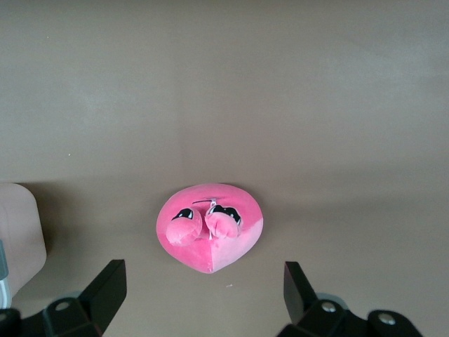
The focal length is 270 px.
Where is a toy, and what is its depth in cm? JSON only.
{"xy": [209, 224], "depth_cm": 38.4}
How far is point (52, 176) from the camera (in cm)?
54.6
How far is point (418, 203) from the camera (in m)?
0.546
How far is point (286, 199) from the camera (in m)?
0.549
